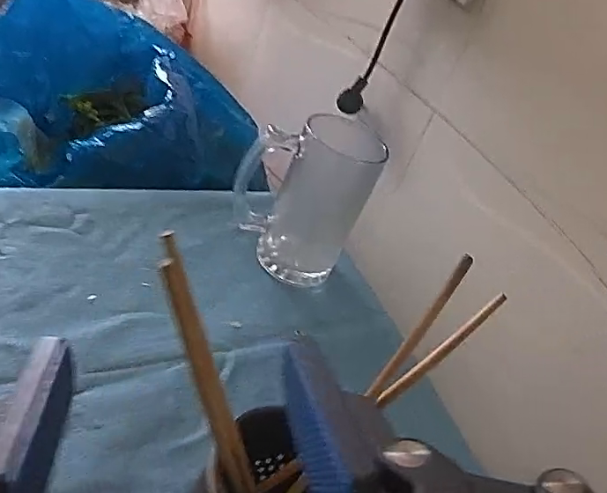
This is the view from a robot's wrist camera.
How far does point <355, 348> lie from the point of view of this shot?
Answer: 19.6 inches
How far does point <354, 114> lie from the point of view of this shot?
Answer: 28.5 inches
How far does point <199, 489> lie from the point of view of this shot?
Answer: 10.6 inches
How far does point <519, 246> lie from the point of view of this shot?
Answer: 21.2 inches
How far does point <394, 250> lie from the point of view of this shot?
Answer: 27.4 inches
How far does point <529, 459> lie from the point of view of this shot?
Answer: 20.4 inches
